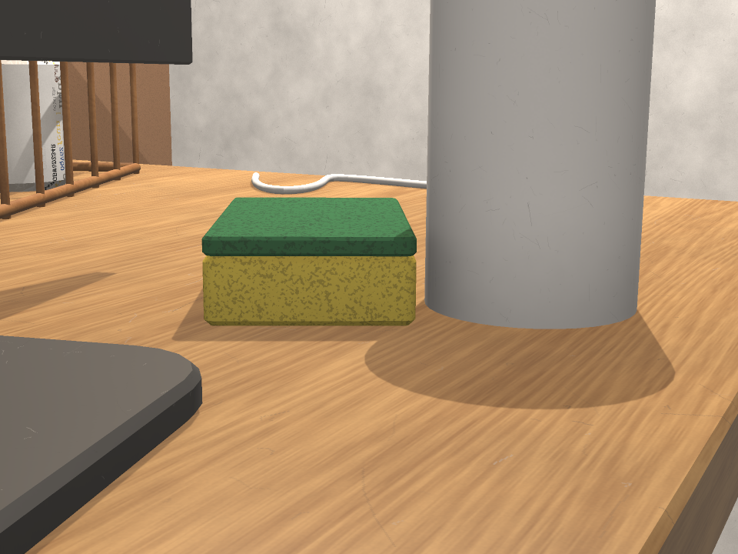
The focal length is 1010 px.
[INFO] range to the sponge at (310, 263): 31 centimeters
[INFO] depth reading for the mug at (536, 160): 30 centimeters
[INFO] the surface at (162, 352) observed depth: 25 centimeters
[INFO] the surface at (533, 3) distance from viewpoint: 29 centimeters
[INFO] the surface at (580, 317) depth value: 31 centimeters
